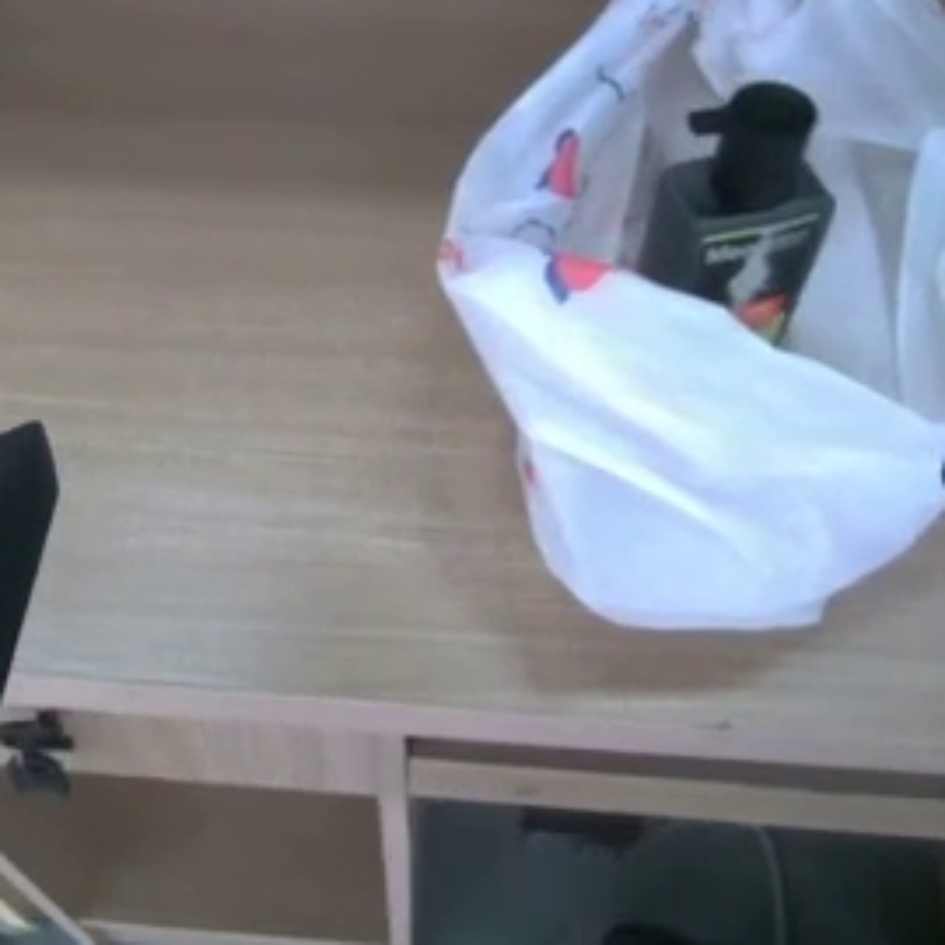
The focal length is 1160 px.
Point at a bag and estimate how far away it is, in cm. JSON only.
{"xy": [726, 453], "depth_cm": 37.4}
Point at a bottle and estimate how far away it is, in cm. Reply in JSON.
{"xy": [743, 201], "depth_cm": 41.6}
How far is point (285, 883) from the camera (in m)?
0.951
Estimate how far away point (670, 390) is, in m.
0.369
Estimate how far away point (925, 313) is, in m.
0.481
